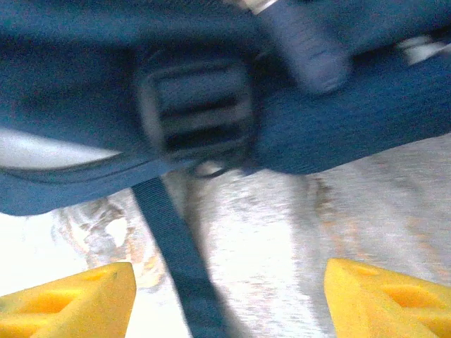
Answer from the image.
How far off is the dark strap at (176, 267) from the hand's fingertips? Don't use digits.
four inches
